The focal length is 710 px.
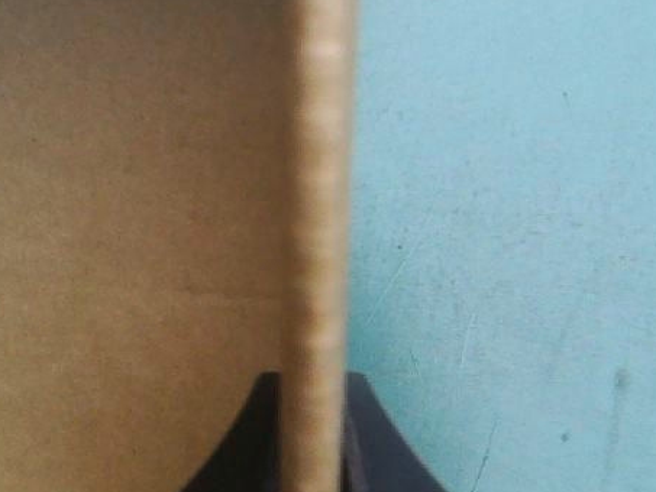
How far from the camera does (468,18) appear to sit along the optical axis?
1.277ft

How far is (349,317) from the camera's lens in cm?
35.5

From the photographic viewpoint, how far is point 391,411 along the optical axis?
345 mm

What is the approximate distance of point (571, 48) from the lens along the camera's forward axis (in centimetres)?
38.2

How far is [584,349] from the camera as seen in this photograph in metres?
0.347

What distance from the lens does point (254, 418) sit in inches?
3.97

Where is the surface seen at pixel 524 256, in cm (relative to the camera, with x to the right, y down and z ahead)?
(9.7, 0.5, 35.9)

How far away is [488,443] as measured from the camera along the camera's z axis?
0.339 m

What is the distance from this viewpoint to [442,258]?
360mm

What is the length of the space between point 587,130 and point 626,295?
86 millimetres

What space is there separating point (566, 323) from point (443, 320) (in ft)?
0.191

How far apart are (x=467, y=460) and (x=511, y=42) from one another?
0.216 metres

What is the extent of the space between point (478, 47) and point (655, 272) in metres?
0.146

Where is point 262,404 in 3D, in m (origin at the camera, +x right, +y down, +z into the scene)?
(-0.010, 0.023, 0.105)

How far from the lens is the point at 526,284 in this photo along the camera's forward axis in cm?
35.6

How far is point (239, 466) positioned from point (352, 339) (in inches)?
10.49

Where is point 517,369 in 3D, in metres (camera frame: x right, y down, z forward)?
(0.090, 0.059, 0.346)

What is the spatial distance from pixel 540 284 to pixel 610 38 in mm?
138
